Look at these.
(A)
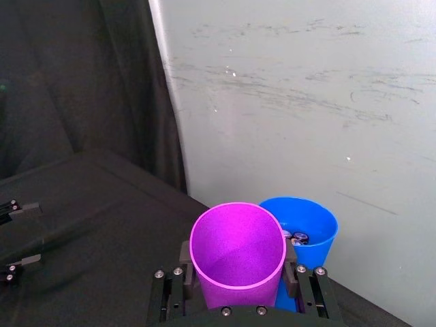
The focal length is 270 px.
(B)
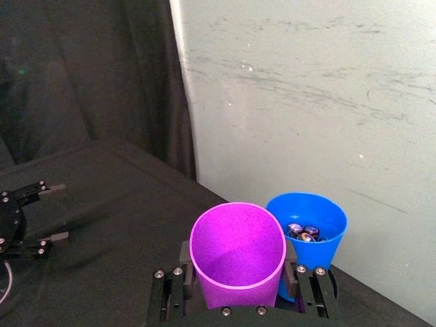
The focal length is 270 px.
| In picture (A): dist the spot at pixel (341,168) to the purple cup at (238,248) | 18.1 inches |
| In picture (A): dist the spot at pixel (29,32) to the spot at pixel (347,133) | 28.8 inches |
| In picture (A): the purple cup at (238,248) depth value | 6.9 inches |
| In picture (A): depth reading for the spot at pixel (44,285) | 14.9 inches |
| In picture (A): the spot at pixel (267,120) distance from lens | 26.0 inches |
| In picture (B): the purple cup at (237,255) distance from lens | 7.0 inches |
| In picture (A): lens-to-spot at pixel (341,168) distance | 22.1 inches |
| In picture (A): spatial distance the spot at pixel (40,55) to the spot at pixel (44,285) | 21.0 inches |
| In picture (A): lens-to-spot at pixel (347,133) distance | 20.5 inches |
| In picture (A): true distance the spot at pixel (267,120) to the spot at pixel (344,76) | 8.4 inches |
